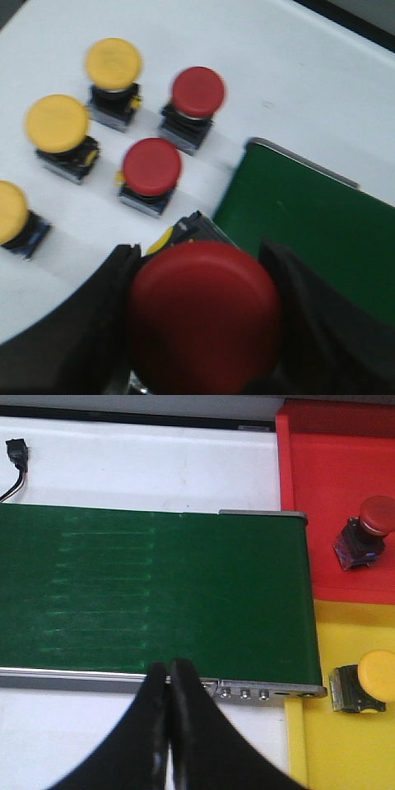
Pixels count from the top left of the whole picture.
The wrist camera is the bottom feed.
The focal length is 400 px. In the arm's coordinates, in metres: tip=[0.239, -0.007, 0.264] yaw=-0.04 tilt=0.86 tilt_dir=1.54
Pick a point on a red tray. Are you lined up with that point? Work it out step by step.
Red tray: pixel (318, 518)
Spot straight below the gripper: (183, 767)
Gap right in the picture ≈ 0.155 m
Gap up in the picture ≈ 0.245 m
Picture right, in the arm's axes = (cos(yaw), sin(yaw)) = (cos(-0.04), sin(-0.04)) = (0.999, -0.040)
Picture up, in the arm's axes = (-sin(yaw), cos(yaw)) = (0.040, 0.999)
Move = gap right × picture right + gap up × picture up = 0.155 × (0.999, -0.040) + 0.245 × (0.040, 0.999) = (0.165, 0.239) m
Goal = tip + move = (0.239, -0.007) + (0.165, 0.239) = (0.404, 0.232) m
Distance to move = √(0.165² + 0.239²) = 0.290 m
Lined up (within 0.02 m)? 0.290 ≥ 0.02, so no
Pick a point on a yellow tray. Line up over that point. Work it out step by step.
Yellow tray: pixel (318, 740)
Spot straight below the gripper: (183, 767)
Gap right in the picture ≈ 0.115 m
Gap up in the picture ≈ 0.020 m
Picture right, in the arm's axes = (cos(yaw), sin(yaw)) = (cos(-0.04), sin(-0.04)) = (0.999, -0.040)
Picture up, in the arm's axes = (-sin(yaw), cos(yaw)) = (0.040, 0.999)
Move = gap right × picture right + gap up × picture up = 0.115 × (0.999, -0.040) + 0.020 × (0.040, 0.999) = (0.116, 0.015) m
Goal = tip + move = (0.239, -0.007) + (0.116, 0.015) = (0.355, 0.008) m
Distance to move = √(0.116² + 0.015²) = 0.117 m
Already lined up (within 0.02 m)? 0.117 ≥ 0.02, so no
